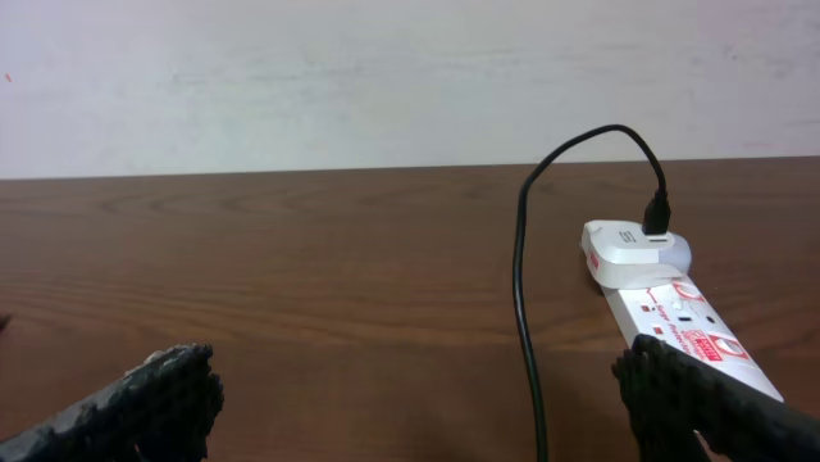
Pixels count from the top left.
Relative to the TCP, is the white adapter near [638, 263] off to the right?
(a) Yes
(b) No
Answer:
(a)
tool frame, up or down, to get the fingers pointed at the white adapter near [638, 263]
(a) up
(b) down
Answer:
(b)
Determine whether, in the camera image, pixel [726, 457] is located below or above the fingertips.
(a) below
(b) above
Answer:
(a)
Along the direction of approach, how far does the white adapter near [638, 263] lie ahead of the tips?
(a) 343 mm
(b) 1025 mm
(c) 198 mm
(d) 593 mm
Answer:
(c)
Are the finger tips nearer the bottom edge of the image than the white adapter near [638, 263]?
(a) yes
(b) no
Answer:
(a)
